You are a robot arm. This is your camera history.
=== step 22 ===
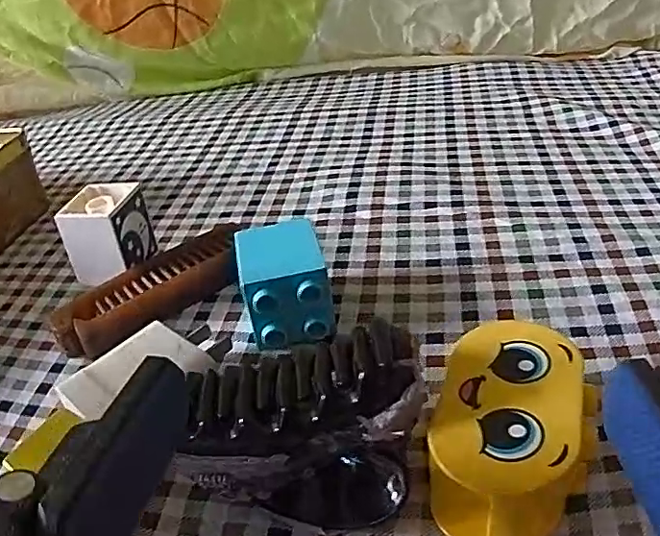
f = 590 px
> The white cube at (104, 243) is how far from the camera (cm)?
24.6
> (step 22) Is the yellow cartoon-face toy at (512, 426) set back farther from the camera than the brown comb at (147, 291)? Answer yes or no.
No
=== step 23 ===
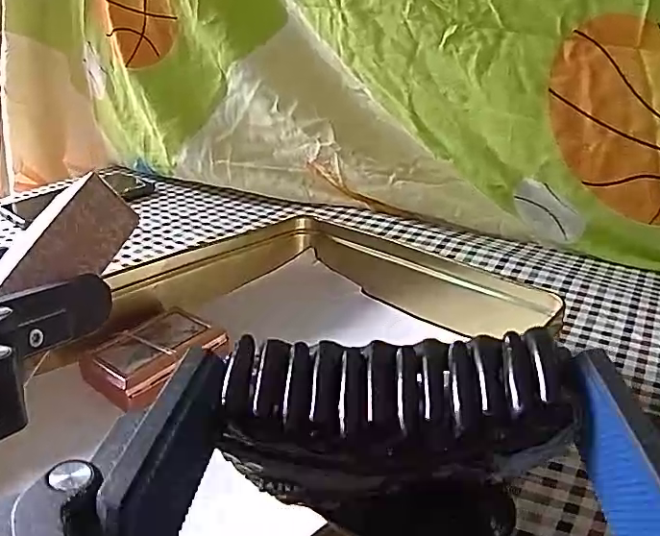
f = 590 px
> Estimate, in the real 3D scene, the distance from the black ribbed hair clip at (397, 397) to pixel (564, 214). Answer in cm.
40.2
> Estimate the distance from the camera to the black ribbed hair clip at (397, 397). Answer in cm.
10.9
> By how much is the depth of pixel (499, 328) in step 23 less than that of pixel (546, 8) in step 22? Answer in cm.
10.3
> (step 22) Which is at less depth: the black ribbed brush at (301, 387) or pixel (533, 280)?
black ribbed brush at (301, 387)
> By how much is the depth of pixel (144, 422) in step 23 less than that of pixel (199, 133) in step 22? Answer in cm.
33.0
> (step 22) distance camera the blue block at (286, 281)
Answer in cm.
20.7
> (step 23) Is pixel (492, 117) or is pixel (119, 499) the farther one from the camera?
pixel (492, 117)
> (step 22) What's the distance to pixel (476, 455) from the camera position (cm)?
13.2
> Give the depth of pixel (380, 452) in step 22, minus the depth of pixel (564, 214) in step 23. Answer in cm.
-31.4
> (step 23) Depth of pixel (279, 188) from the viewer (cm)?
58.5
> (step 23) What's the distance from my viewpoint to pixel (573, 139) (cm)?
42.0
